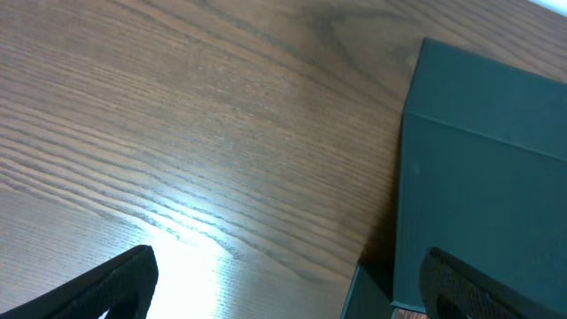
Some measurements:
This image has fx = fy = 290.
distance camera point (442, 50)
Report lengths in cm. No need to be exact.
Approximately 29 cm.
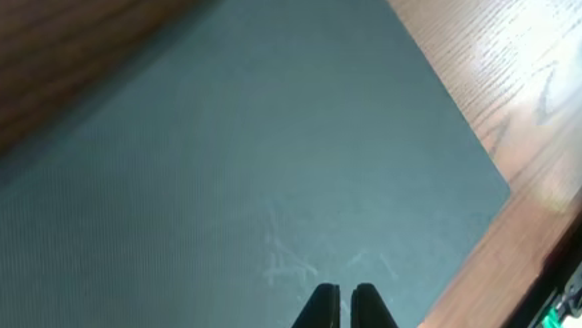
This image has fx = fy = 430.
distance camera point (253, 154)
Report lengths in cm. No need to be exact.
Approximately 18 cm.
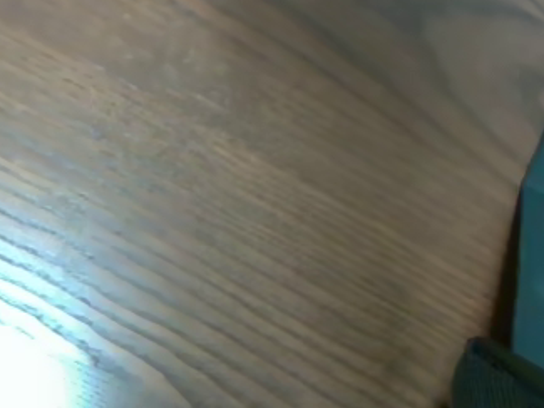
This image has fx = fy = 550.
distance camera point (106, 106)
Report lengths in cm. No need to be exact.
Approximately 28 cm.
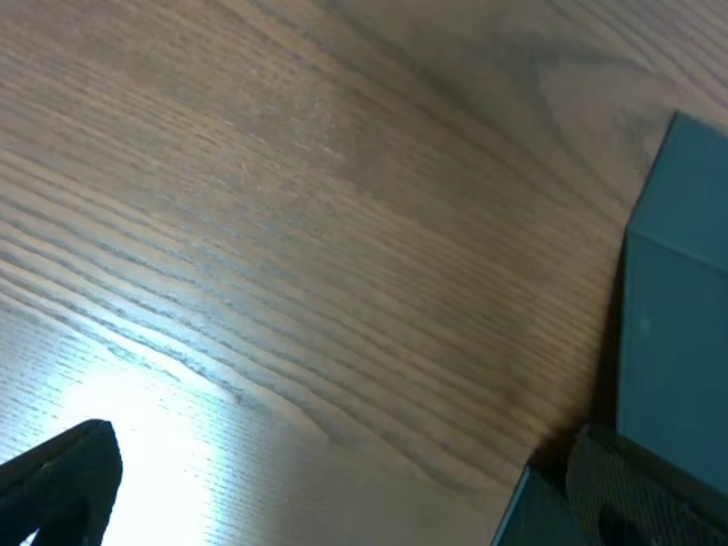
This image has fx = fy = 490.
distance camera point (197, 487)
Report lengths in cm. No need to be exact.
Approximately 29 cm.
